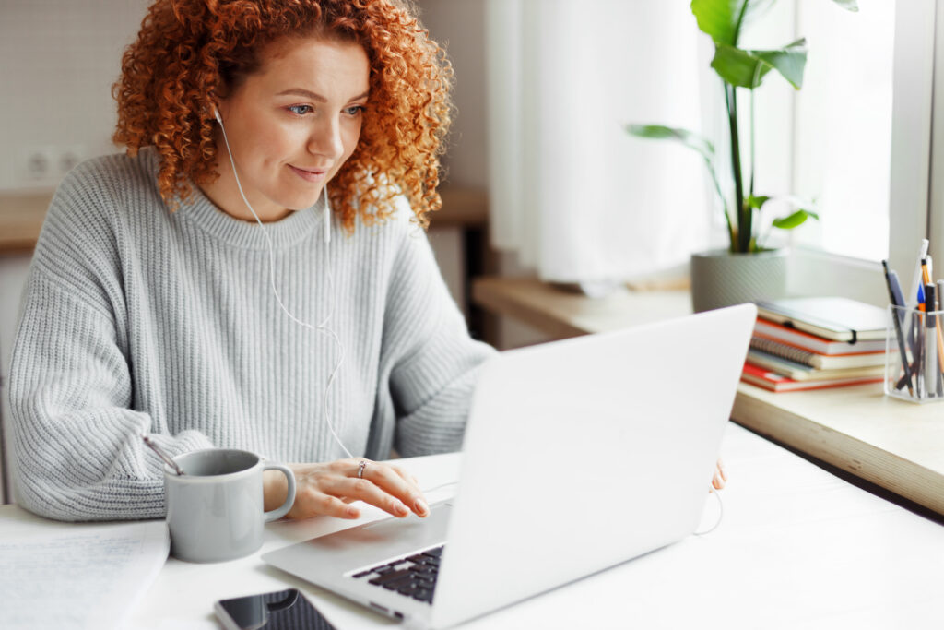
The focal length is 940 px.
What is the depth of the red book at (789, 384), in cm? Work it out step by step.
Edges: (742, 368), (880, 382)
Physical span across the view ≈ 18.8 cm
Span in the image = √((880 − 742)² + (382 − 368)²) = 139 px
Depth = focal length × physical span ÷ span in the image = 940 × 18.8 ÷ 139 = 127.1 cm
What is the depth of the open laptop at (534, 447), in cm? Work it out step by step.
Edges: (262, 558), (739, 378)
Physical span across the view ≈ 39.5 cm
Span in the image = √((739 − 262)² + (558 − 378)²) = 510 px
Depth = focal length × physical span ÷ span in the image = 940 × 39.5 ÷ 510 = 72.8 cm
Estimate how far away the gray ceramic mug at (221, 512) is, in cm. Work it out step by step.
Edges: (164, 497), (295, 497)
Physical span across the view ≈ 11.5 cm
Span in the image = 295 − 164 = 131 px
Depth = focal length × physical span ÷ span in the image = 940 × 11.5 ÷ 131 = 82.5 cm
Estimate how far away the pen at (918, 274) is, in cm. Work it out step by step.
Edges: (925, 238), (911, 310)
Physical span across the view ≈ 8.8 cm
Span in the image = √((925 − 911)² + (310 − 238)²) = 73 px
Depth = focal length × physical span ÷ span in the image = 940 × 8.8 ÷ 73 = 113.3 cm
